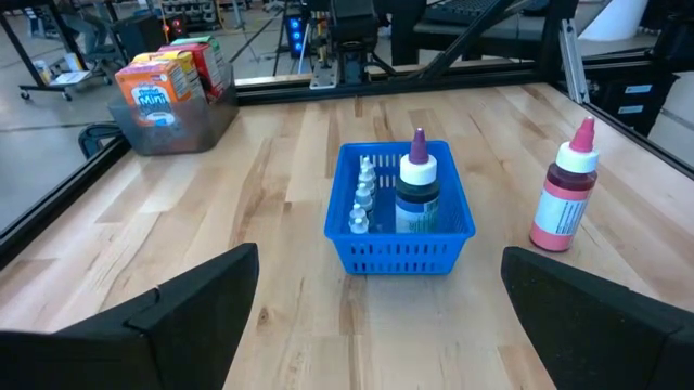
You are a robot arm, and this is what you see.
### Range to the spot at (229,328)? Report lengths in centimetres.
8.7

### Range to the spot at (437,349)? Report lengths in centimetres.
24.6

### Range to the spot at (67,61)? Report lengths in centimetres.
360.7

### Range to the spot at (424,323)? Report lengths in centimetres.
26.3

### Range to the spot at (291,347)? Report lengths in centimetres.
25.6

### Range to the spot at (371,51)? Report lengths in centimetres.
64.3

